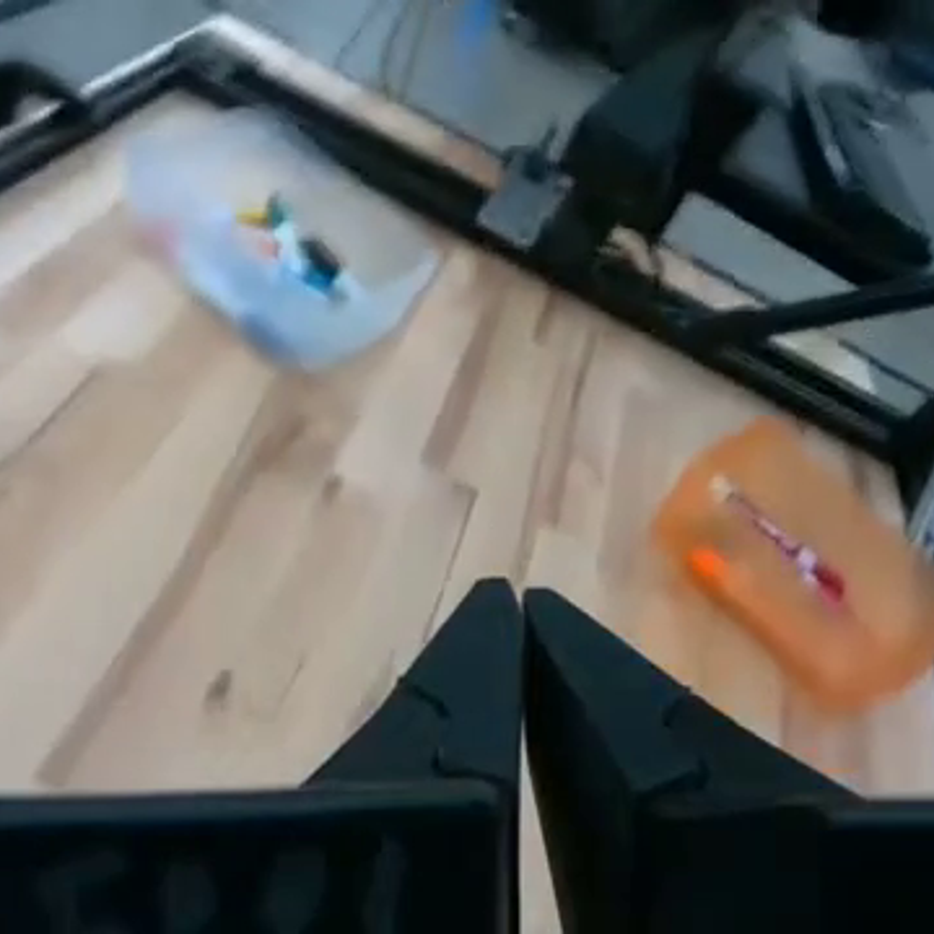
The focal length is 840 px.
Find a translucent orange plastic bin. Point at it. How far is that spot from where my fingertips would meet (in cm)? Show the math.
Where the fingertips would meet: at (529, 621), depth ≈ 11.0 cm
Translucent orange plastic bin: at (854, 644), depth ≈ 54.4 cm
Ahead = object depth - fingertip depth = 54.4 - 11.0 = 43.4 cm
Right of the fingertips ≈ 25.2 cm
Down from the fingertips ≈ 9.2 cm
Straight-line distance = √(ahead² + right² + down²) = √(43.4² + 25.2² + 9.2²) = 51.0 cm
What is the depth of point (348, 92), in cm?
81.5
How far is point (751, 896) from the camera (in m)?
0.045
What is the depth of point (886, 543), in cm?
59.1
